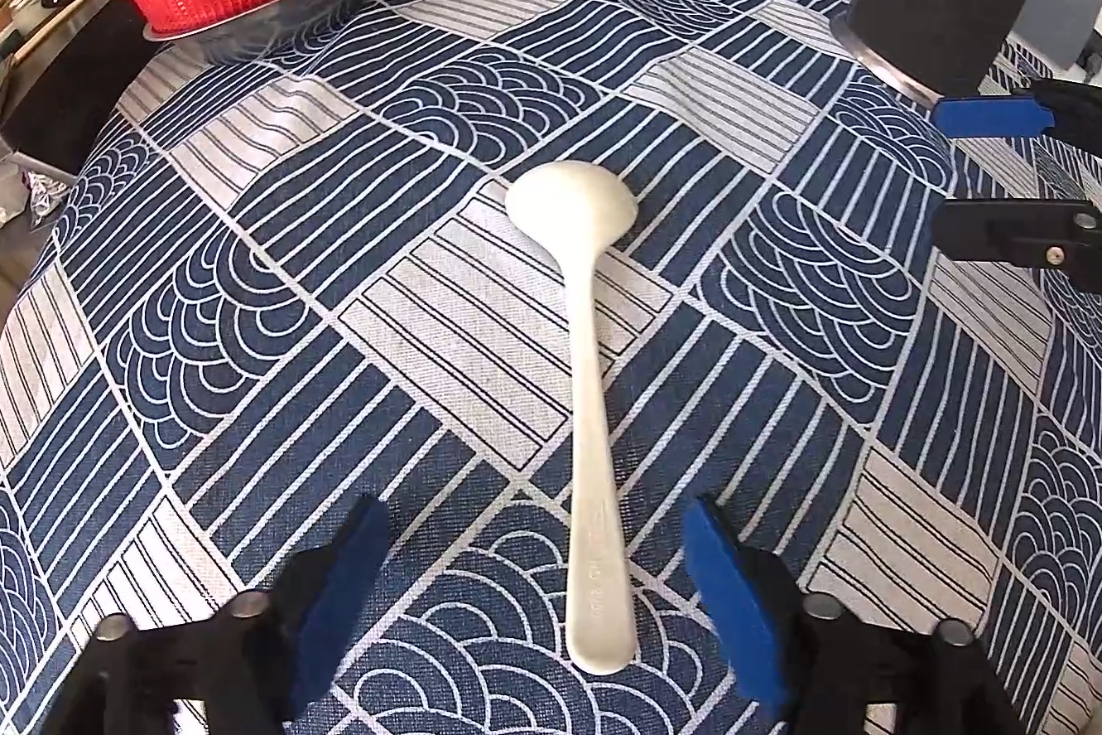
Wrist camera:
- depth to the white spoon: 14.9 centimetres
